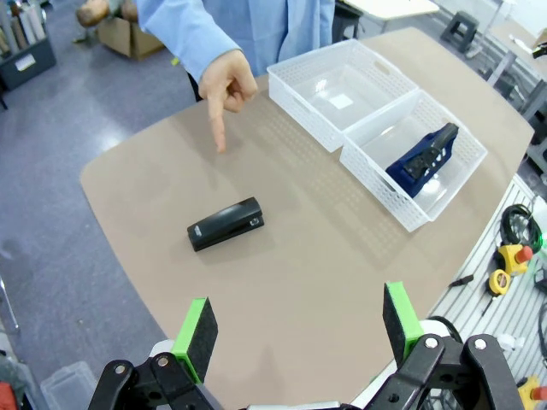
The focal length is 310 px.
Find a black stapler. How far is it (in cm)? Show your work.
Position in the image: (240, 218)
Opposite edges: (189, 238), (260, 210)
Apparent size = √((260 − 189)² + (238 − 210)²) = 76 px
Actual size ≈ 11.4 cm
Distance = focal length × actual size / apparent size = 310 × 11.4 / 76 = 46.5 cm
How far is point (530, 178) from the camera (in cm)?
193.1
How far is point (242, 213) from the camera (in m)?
0.46
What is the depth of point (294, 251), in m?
0.49
